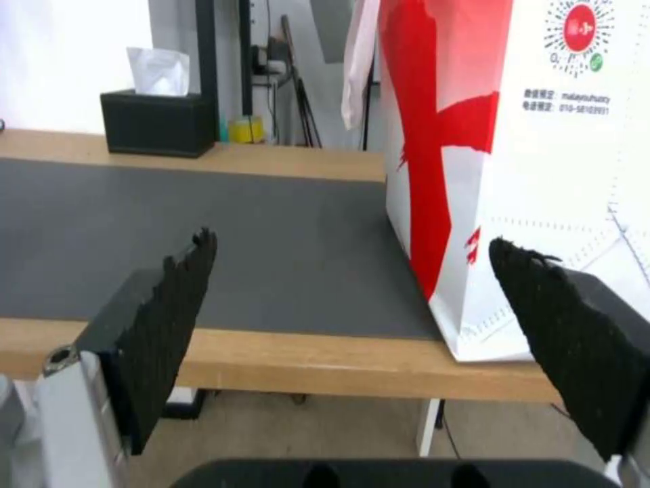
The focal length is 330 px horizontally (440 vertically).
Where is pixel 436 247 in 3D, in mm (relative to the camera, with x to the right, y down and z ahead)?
(92, 3, 270)

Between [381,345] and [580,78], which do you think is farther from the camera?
[381,345]

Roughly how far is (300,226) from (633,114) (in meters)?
0.351

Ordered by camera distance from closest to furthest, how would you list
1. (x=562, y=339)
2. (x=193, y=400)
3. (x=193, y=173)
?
(x=562, y=339) < (x=193, y=173) < (x=193, y=400)

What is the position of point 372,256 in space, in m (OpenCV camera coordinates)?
(0.059, 0.013, 0.410)

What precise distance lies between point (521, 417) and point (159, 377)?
1680 millimetres

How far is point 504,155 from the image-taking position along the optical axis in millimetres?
220

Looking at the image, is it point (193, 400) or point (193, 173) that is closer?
point (193, 173)

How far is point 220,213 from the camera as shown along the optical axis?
1.593 feet

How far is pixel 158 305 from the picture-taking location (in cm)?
8.7

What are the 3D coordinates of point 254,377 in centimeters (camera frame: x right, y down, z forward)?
(-5.6, 8.0, 26.2)

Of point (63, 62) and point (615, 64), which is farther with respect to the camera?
point (63, 62)

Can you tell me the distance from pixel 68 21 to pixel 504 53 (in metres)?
0.953

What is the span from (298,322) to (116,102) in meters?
0.604

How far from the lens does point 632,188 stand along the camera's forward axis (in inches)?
8.61

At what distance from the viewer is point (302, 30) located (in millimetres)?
2675

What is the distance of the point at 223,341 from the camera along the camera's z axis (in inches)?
10.89

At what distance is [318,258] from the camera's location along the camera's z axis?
396 millimetres

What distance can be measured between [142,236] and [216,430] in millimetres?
978

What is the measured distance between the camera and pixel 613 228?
22.5 cm

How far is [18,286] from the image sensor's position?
324 mm

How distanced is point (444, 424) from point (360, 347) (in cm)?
125.8

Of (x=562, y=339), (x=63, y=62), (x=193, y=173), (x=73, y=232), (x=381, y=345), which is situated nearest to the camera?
(x=562, y=339)
